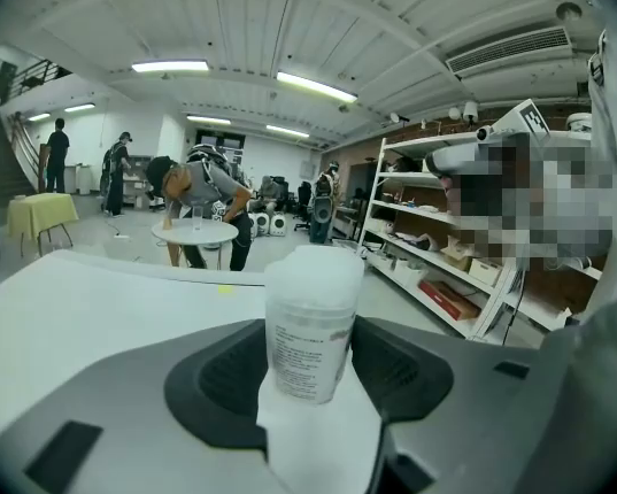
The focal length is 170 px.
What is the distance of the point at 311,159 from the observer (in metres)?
5.303

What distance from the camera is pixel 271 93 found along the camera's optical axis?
2960 mm

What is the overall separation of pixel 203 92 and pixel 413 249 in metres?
5.359

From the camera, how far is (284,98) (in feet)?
10.324

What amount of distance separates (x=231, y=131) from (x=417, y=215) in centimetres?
602.5

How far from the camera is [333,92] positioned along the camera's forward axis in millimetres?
2096

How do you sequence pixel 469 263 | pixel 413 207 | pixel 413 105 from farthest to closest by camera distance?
pixel 413 105
pixel 413 207
pixel 469 263

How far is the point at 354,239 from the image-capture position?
398.9 centimetres

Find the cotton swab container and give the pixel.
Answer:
(311, 322)

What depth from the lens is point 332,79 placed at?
87.96 inches

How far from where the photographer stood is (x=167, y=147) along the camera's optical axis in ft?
11.502

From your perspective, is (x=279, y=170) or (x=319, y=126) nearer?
(x=319, y=126)

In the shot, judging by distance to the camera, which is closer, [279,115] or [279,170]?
[279,115]

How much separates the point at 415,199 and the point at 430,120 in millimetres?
1598

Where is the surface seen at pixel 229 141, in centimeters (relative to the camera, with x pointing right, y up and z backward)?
(-270.0, 353.2, -498.0)

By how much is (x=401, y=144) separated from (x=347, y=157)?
3019mm

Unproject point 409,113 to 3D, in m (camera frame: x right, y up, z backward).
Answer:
(2.085, 2.703, -2.670)

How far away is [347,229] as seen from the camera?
183.73 inches
